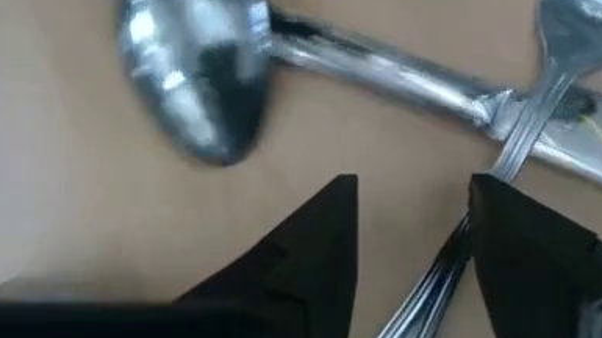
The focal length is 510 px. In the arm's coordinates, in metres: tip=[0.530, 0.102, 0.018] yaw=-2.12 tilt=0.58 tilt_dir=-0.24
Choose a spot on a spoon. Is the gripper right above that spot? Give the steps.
Spoon: at (193, 27)
Going straight down, the gripper lands at: (422, 198)
Gap right in the image: about -0.057 m
Gap up in the image: about 0.043 m
Image right, in the arm's axes = (cos(yaw), sin(yaw)) = (cos(-2.12), sin(-2.12)) = (-0.522, -0.853)
Image up, in the arm's axes = (-sin(yaw), cos(yaw)) = (0.853, -0.522)
Move = gap right * image right + gap up * image up = -0.057 * (-0.522, -0.853) + 0.043 * (0.853, -0.522) = (0.066, 0.026) m
New position = tip + move = (0.530, 0.102) + (0.066, 0.026) = (0.596, 0.128) m
Length of the move = sqrt(0.066^2 + 0.026^2) = 0.071 m
Lined up (within 0.02 m)? 0.071 >= 0.02, so no
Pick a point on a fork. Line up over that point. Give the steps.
Fork: at (599, 5)
Going straight down, the gripper lands at: (422, 198)
Gap right in the image: about 0.042 m
Gap up in the image: about 0.046 m
Image right, in the arm's axes = (cos(yaw), sin(yaw)) = (cos(-2.12), sin(-2.12)) = (-0.522, -0.853)
Image up, in the arm's axes = (-sin(yaw), cos(yaw)) = (0.853, -0.522)
Move = gap right * image right + gap up * image up = 0.042 * (-0.522, -0.853) + 0.046 * (0.853, -0.522) = (0.017, -0.060) m
New position = tip + move = (0.530, 0.102) + (0.017, -0.060) = (0.547, 0.042) m
Length of the move = sqrt(0.017^2 + (-0.060)^2) = 0.062 m
Lined up already (within 0.02 m)? 0.062 >= 0.02, so no
